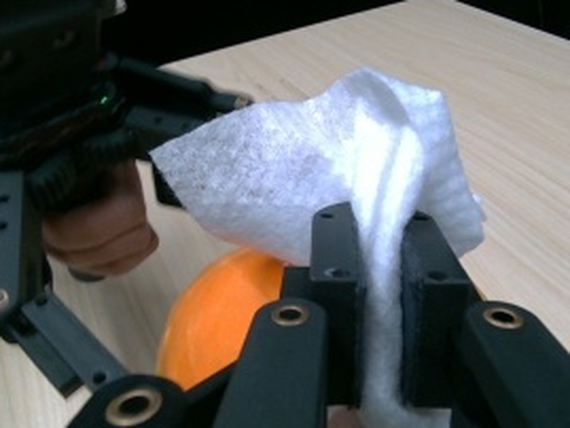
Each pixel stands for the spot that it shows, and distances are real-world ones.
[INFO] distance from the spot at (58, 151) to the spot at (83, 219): 1.5 inches
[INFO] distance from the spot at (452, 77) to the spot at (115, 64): 14.4 inches
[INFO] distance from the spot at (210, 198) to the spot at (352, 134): 1.5 inches
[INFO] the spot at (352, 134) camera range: 4.2 inches
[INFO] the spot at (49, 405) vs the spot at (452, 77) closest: The spot at (49, 405)
